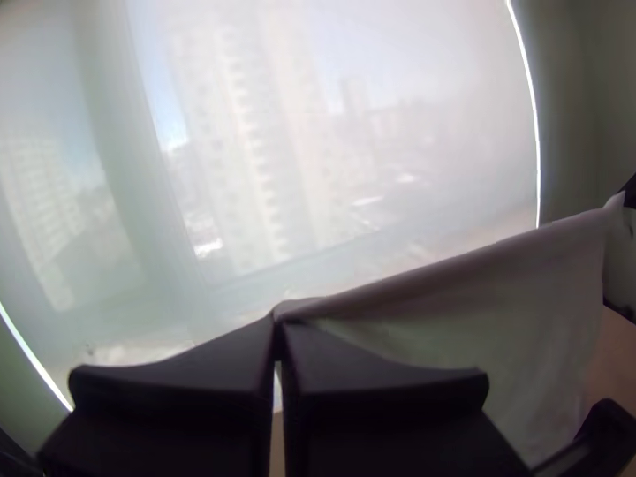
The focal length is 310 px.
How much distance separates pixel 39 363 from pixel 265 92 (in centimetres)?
101.9

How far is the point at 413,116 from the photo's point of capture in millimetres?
739

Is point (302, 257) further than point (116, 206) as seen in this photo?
Yes

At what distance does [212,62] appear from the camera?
0.556 m

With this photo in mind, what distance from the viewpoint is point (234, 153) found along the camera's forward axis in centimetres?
63.3

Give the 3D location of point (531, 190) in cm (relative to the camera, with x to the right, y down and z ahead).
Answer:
(85.3, -19.0, 97.9)

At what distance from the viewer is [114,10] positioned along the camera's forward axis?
42.7 centimetres

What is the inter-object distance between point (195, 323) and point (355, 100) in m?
0.688

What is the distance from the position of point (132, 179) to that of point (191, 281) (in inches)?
11.04

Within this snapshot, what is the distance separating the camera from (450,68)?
28.83 inches

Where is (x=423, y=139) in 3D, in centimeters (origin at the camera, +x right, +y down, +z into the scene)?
(29.4, -26.8, 76.9)

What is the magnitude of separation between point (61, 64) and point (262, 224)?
0.645 m

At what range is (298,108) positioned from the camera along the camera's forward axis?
2.123 feet

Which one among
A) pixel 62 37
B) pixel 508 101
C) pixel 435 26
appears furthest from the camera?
pixel 508 101

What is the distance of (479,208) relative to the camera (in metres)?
0.910

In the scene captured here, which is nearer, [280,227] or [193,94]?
[193,94]

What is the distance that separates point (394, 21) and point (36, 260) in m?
1.119

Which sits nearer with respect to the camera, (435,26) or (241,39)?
(241,39)

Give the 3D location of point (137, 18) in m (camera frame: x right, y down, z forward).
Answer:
(-0.380, -0.504, 0.457)

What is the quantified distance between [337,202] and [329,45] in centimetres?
39.1

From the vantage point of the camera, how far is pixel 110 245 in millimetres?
587

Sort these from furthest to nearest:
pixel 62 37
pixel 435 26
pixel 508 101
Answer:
pixel 508 101 → pixel 435 26 → pixel 62 37

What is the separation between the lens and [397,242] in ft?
2.755
